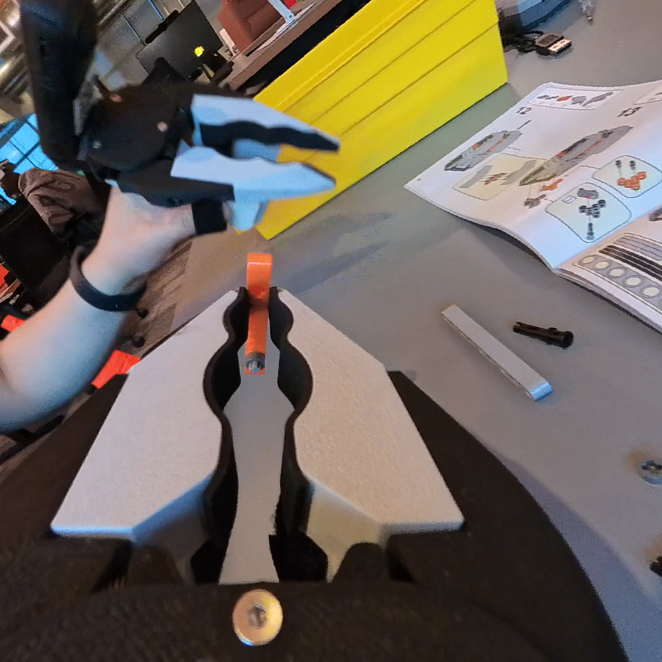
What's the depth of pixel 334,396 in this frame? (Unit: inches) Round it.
4 in or so.
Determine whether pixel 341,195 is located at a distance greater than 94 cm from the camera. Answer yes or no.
No
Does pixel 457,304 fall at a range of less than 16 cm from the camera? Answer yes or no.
No
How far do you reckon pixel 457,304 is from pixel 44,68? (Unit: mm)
Close to 250 mm.
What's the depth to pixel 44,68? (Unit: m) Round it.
The camera is 0.19 m from pixel 44,68.
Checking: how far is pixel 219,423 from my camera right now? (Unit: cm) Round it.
I'd say 8 cm.
